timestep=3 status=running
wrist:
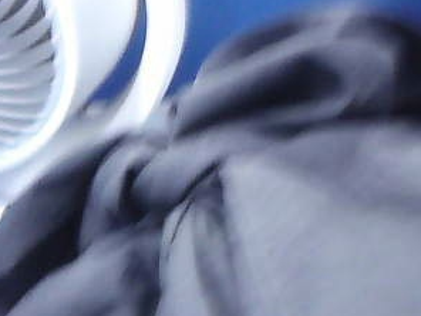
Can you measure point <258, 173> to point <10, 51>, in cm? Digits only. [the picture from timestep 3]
19.3
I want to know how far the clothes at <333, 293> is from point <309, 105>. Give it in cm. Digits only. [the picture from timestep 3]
8.6
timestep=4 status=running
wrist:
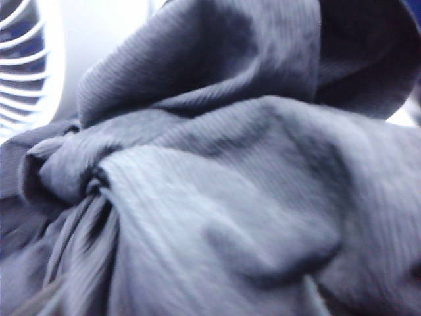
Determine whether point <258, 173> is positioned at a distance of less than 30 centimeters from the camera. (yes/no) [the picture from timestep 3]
Yes.
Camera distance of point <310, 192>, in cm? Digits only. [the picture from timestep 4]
9.5
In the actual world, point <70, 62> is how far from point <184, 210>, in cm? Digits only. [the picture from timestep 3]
13.8
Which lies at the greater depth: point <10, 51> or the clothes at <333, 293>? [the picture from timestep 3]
point <10, 51>
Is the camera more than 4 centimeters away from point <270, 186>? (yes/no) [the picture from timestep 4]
Yes.
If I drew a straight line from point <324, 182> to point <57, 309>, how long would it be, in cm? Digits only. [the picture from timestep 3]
13.3
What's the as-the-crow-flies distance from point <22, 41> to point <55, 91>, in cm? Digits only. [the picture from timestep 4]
3.3
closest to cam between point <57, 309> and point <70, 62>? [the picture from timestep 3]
point <57, 309>
